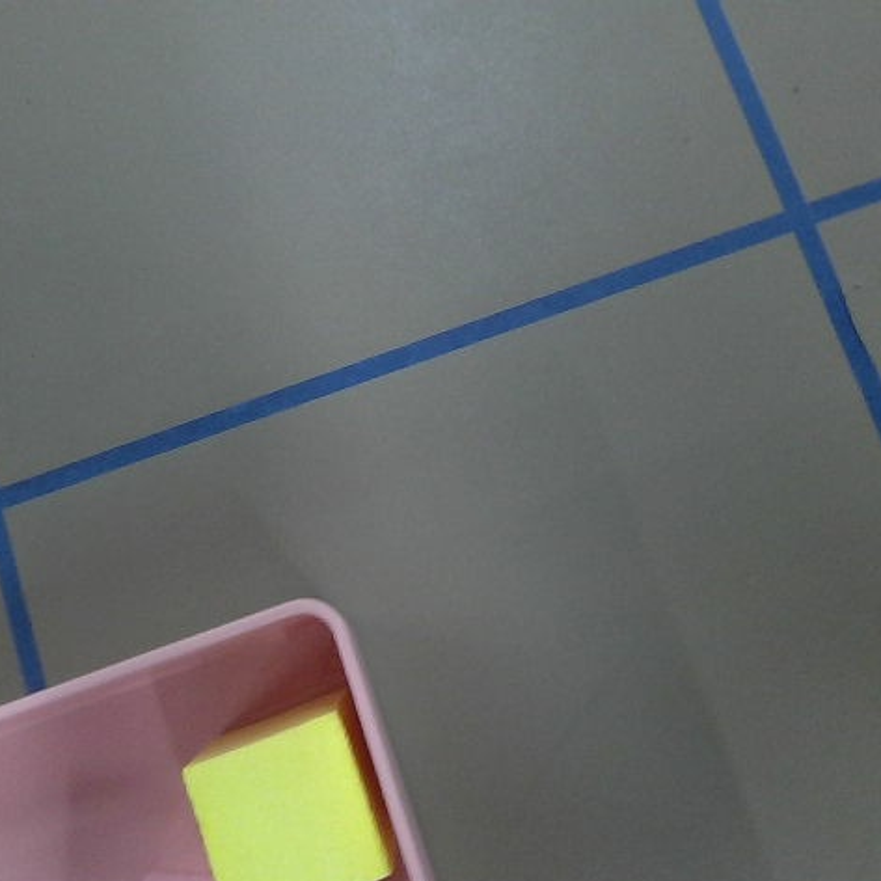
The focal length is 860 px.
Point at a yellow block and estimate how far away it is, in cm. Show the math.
Position in the image: (280, 796)
Edge pixels: (201, 835), (365, 784)
Apparent size = √((365 - 201)² + (835 - 784)²) = 172 px
True size ≈ 6.2 cm
Depth = focal length · true size / apparent size = 860 · 6.2 / 172 = 31.0 cm
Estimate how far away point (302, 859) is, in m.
0.30
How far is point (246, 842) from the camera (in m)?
0.30
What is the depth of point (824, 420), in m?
0.38
